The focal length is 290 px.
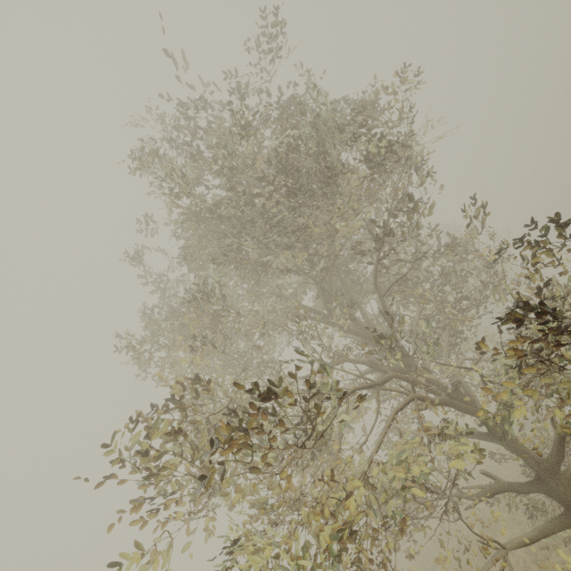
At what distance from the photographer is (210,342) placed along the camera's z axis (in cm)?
533

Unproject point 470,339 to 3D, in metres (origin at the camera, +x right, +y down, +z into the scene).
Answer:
(7.05, 2.05, 10.87)

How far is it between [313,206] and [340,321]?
9.12 feet

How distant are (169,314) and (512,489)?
30.8ft

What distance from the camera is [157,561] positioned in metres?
2.89

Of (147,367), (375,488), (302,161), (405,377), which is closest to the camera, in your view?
(375,488)

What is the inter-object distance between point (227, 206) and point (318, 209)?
2235mm

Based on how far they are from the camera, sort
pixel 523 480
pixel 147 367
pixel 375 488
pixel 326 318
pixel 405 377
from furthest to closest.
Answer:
pixel 523 480
pixel 147 367
pixel 326 318
pixel 405 377
pixel 375 488

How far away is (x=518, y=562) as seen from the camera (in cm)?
968

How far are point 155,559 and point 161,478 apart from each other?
690 millimetres

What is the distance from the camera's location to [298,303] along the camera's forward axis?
7.64 m

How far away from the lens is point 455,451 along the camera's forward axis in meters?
3.61

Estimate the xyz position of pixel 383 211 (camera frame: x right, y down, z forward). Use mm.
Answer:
(2909, -2191, 8500)

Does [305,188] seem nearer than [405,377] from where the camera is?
Yes

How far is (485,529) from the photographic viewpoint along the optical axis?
12.4 m

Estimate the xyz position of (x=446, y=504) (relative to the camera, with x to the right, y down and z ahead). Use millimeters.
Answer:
(2629, 3575, 4660)

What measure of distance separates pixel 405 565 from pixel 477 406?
599 inches

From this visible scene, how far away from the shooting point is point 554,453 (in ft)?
17.5

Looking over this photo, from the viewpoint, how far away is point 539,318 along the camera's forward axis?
3.02m

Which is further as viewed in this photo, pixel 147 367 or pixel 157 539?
pixel 147 367

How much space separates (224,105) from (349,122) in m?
2.78

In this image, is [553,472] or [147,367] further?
[147,367]

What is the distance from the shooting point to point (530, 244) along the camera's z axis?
3.80m
